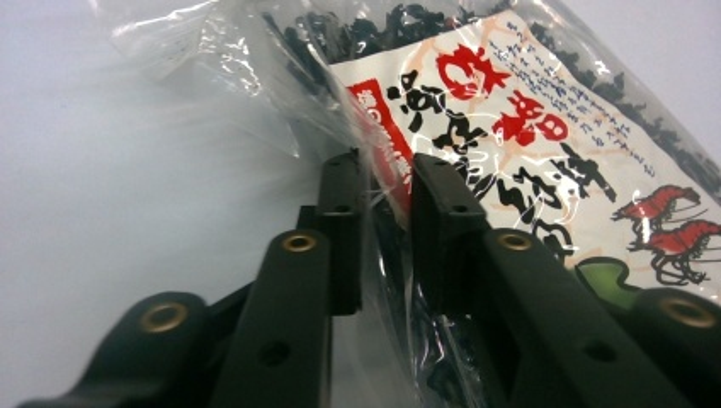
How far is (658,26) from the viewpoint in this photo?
0.659 feet

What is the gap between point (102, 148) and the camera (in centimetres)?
10.2

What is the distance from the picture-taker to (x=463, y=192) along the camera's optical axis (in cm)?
8.1

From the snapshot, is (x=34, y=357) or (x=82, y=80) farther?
(x=82, y=80)

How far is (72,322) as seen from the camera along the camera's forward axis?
0.09m

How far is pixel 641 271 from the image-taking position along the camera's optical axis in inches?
3.85

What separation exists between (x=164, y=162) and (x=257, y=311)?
0.07 m

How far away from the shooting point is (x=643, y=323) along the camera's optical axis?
0.184 ft

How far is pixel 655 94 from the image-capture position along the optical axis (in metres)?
0.17

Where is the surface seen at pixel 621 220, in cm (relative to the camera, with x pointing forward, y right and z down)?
(10.8, 7.8, 0.5)

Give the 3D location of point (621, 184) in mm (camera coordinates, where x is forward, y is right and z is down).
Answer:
(114, 82, -6)

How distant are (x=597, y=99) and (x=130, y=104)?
0.15 m

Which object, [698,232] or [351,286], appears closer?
[351,286]

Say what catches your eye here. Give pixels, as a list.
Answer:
- clear bag (475, 94)

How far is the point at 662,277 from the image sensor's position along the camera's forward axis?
9.6 cm

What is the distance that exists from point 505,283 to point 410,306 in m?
0.03

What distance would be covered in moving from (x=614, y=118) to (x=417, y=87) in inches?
2.69

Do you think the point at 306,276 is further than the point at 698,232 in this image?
No
